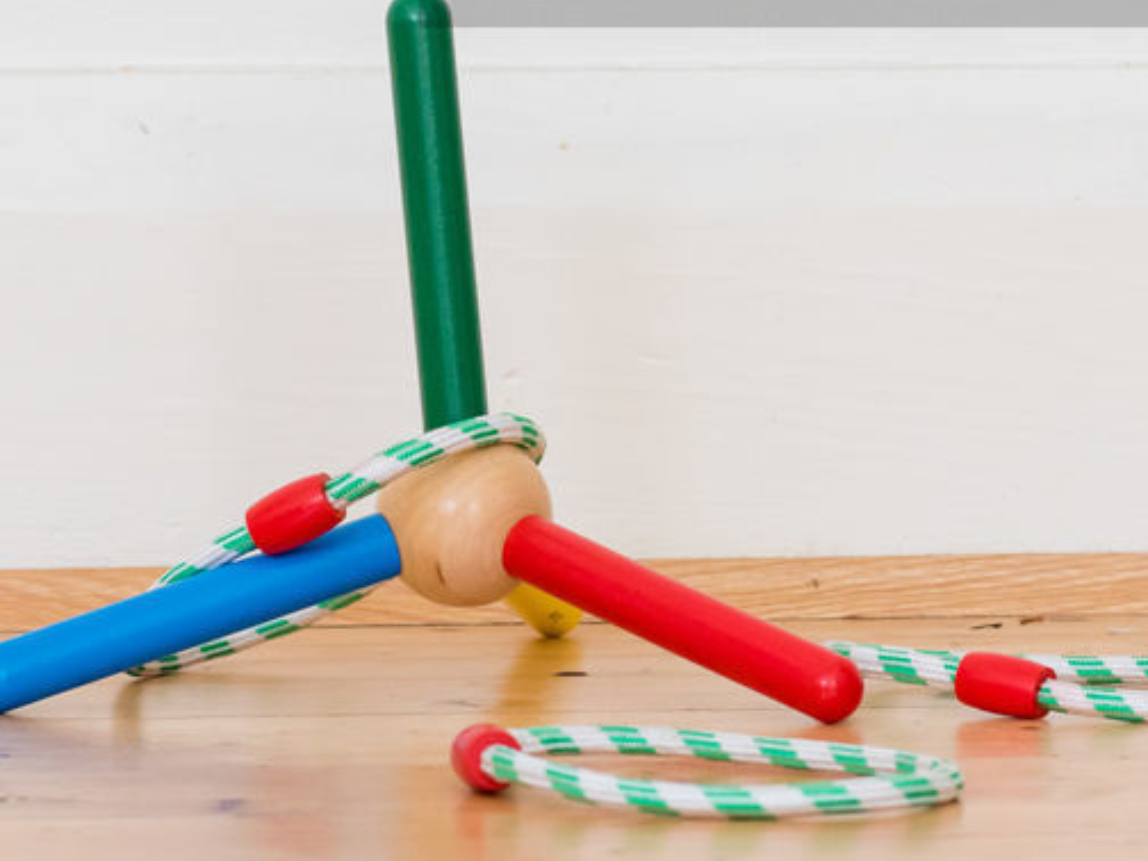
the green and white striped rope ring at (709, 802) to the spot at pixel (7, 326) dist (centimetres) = 44.2
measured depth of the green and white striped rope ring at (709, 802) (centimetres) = 93.7
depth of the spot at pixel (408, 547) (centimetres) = 108.0
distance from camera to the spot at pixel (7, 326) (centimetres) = 127.7
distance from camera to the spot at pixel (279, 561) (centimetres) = 106.6
